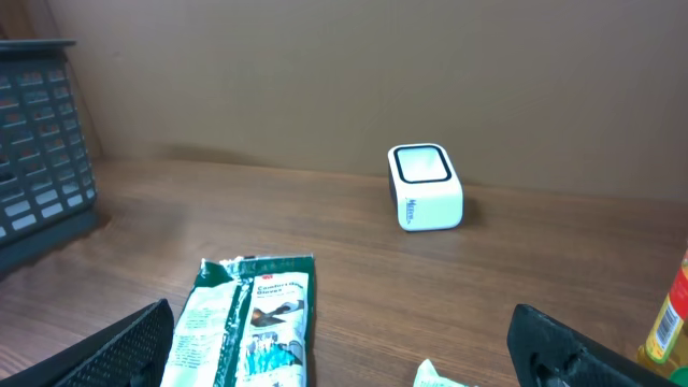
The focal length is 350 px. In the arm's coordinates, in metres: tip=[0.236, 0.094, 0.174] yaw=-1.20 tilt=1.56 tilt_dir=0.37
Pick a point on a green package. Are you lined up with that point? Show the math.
Green package: at (242, 340)
Where the gripper would land, going straight down: below the image
Offset right in the image: about -0.099 m
Offset up in the image: about 0.150 m
Image right, in the arm's axes = (cos(yaw), sin(yaw)) = (cos(-1.20), sin(-1.20)) = (0.362, -0.932)
Image up, in the arm's axes = (-sin(yaw), cos(yaw)) = (0.932, 0.362)
Move = offset right * image right + offset up * image up = -0.099 * (0.362, -0.932) + 0.150 * (0.932, 0.362) = (0.104, 0.147) m
Target = tip + move = (0.236, 0.094) + (0.104, 0.147) = (0.340, 0.241) m
Length of the move = sqrt(0.104^2 + 0.147^2) = 0.180 m
Lined up (within 0.02 m)? 0.180 >= 0.02, so no
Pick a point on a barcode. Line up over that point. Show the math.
Barcode: at (670, 320)
Where the gripper would land, going straight down: below the image
Offset right in the image: about 0.218 m
Offset up in the image: about 0.108 m
Image right, in the arm's axes = (cos(yaw), sin(yaw)) = (cos(-1.20), sin(-1.20)) = (0.362, -0.932)
Image up, in the arm's axes = (-sin(yaw), cos(yaw)) = (0.932, 0.362)
Move = offset right * image right + offset up * image up = 0.218 * (0.362, -0.932) + 0.108 * (0.932, 0.362) = (0.180, -0.164) m
Target = tip + move = (0.236, 0.094) + (0.180, -0.164) = (0.416, -0.070) m
Length of the move = sqrt(0.180^2 + (-0.164)^2) = 0.244 m
Lined up before moving (within 0.02 m)? 0.244 >= 0.02, so no
